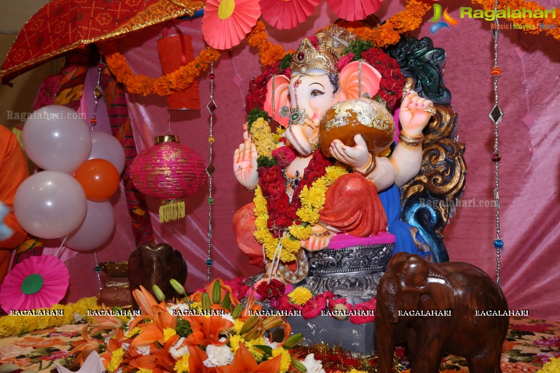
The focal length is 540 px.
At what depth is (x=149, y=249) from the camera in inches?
117

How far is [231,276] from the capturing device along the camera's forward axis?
470 centimetres

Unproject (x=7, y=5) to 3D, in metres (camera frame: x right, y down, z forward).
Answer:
(-2.87, -1.91, 5.66)

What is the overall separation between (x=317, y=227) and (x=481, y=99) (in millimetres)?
1561

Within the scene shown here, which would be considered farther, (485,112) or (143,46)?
(143,46)

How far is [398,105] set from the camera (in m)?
3.28

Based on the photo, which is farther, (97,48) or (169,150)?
(97,48)

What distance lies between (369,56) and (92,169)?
227 cm

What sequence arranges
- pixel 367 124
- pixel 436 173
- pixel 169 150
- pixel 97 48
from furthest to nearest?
pixel 97 48 > pixel 169 150 > pixel 436 173 > pixel 367 124

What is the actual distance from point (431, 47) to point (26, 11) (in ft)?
14.8

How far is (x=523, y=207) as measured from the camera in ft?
11.6

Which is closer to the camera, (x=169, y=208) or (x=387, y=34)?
(x=387, y=34)

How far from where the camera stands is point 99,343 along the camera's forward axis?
8.24 feet

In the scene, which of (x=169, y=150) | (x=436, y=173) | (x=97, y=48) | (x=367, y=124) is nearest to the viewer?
(x=367, y=124)

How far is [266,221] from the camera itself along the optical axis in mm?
3115

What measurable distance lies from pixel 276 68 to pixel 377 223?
4.21 feet

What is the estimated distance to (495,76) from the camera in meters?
3.00

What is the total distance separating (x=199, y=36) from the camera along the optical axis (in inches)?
179

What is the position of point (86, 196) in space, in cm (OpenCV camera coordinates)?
(-150, 8, 416)

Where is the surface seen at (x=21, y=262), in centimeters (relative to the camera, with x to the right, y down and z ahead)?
(-196, 57, 407)

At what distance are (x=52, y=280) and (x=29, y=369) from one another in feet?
4.49

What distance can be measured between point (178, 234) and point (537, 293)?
2.97m

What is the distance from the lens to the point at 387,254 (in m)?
2.90
